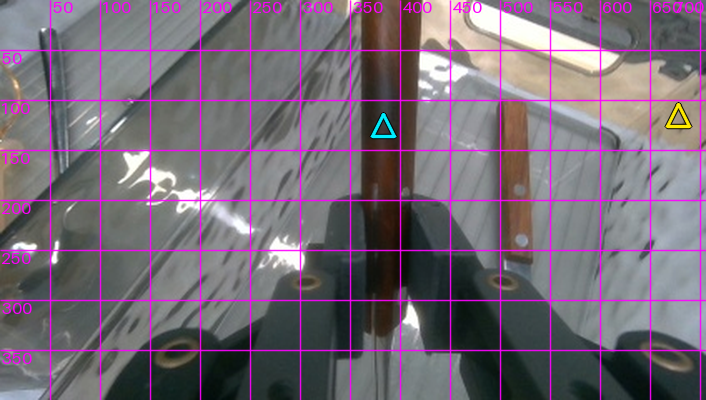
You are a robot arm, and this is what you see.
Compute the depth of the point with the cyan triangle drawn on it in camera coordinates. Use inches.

3.3

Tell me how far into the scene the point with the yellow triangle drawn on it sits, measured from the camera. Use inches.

6.9

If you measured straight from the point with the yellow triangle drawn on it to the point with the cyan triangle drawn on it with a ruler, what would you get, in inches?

7.0

